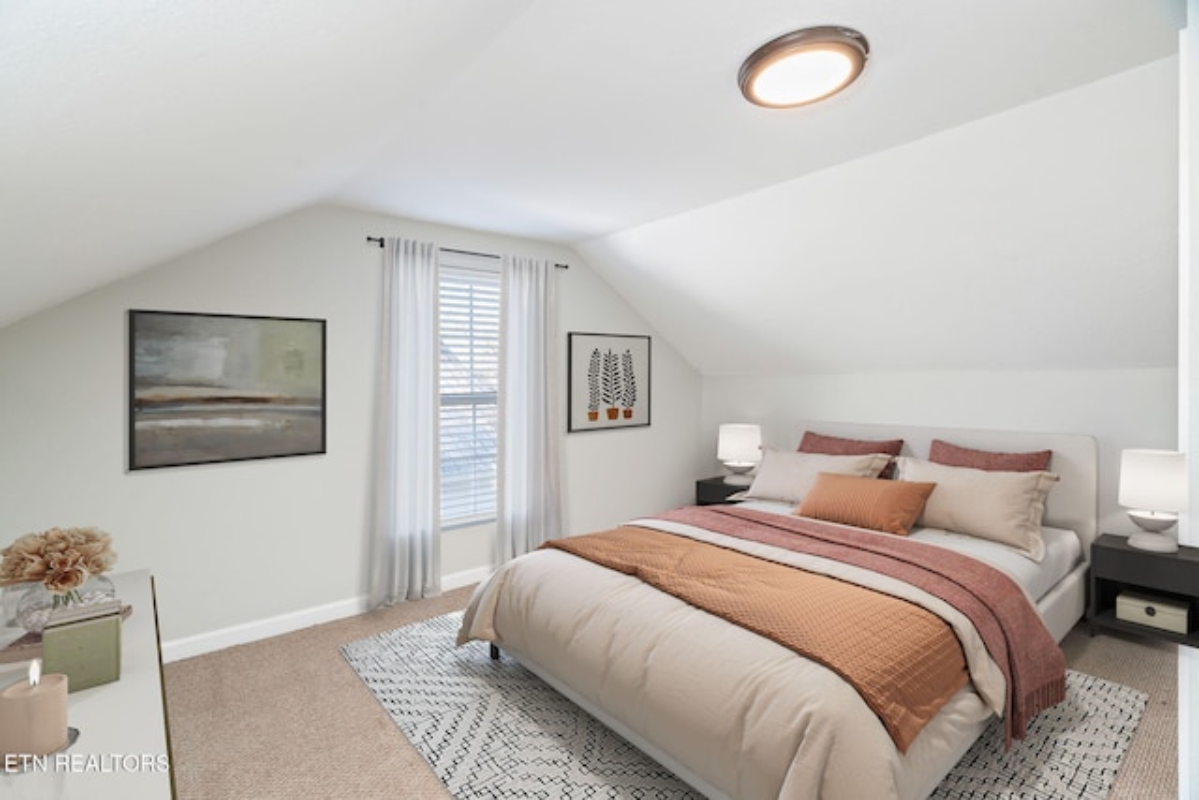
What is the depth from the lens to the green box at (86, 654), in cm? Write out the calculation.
Edges: (41, 653), (121, 653)
Actual span across the line of sight ≈ 17.5 cm
Span in the image = 121 - 41 = 80 px
Focal length ≈ 610 px
Distance = focal length × actual span / span in the image = 610 × 17.5 / 80 = 133.4 cm
